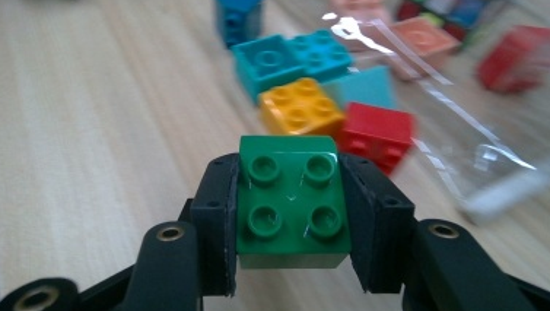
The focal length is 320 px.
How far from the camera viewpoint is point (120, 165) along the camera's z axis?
155 millimetres

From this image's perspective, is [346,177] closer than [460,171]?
Yes

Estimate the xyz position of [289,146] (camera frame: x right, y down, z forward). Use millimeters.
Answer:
(5, -3, 103)

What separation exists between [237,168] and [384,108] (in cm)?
8.8

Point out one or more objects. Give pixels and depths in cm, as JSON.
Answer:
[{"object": "blue brick", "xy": [241, 10], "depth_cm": 18.6}, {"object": "teal brick", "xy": [292, 57], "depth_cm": 18.1}, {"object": "orange brick", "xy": [301, 104], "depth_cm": 16.4}, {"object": "green four-stud brick", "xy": [292, 200], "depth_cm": 9.2}, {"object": "red brick", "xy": [378, 136], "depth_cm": 14.0}]

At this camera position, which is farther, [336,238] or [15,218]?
[15,218]

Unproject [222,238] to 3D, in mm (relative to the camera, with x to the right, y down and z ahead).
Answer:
(-12, 19, 70)

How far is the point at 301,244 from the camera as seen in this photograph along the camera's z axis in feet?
0.283

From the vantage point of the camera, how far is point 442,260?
0.059 m

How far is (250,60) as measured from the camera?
7.13 inches

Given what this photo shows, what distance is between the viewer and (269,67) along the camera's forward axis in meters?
0.174

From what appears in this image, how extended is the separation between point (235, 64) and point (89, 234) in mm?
117

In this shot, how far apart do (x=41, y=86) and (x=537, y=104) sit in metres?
0.305

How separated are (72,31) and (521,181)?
0.906ft

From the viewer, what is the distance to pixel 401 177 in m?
0.167

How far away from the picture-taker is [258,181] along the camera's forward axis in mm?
92

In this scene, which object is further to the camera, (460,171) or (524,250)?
(460,171)

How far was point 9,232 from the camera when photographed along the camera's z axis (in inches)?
5.17
